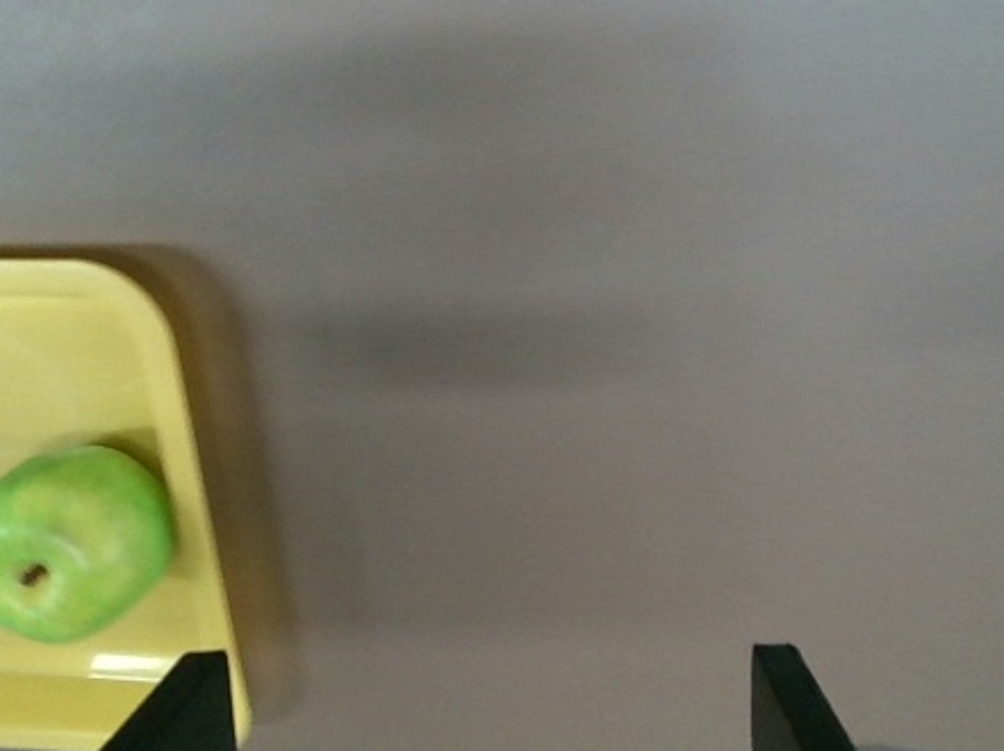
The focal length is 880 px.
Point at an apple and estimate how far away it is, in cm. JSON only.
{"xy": [64, 545], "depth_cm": 34.9}
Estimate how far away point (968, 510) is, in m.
0.37
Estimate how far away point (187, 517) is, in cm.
37.8
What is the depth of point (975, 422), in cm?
35.5
